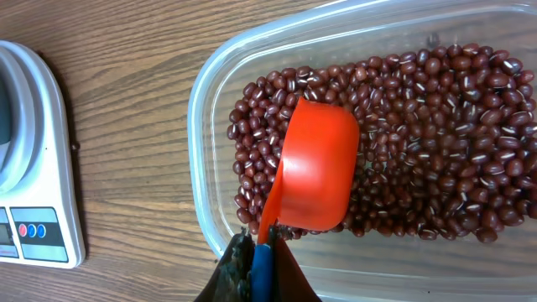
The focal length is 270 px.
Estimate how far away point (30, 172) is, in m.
0.247
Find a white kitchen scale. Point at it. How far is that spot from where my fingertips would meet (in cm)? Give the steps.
Where the fingertips would meet: pixel (265, 249), depth ≈ 9.5 cm
White kitchen scale: pixel (42, 242), depth ≈ 25.9 cm
Forward = object depth - fingertip depth = 25.9 - 9.5 = 16.4 cm
Right of the fingertips ≈ -21.4 cm
Down from the fingertips ≈ 5.4 cm
Distance = sqrt(forward^2 + right^2 + down^2) = sqrt(16.4^2 + (-21.4)^2 + 5.4^2) = 27.5 cm
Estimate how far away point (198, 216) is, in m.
0.128
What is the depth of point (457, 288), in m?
0.158
